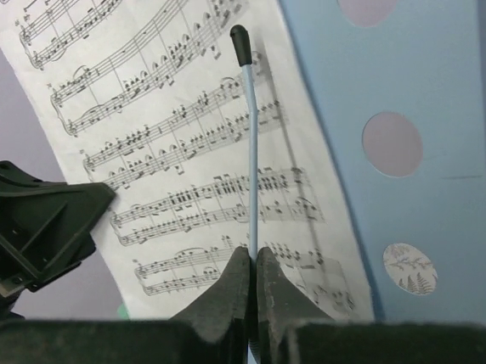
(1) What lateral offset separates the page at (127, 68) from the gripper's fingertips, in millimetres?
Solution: From here, 67 mm left.
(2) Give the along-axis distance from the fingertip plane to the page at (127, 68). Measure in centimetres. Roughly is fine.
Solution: The page at (127, 68) is 10 cm ahead.
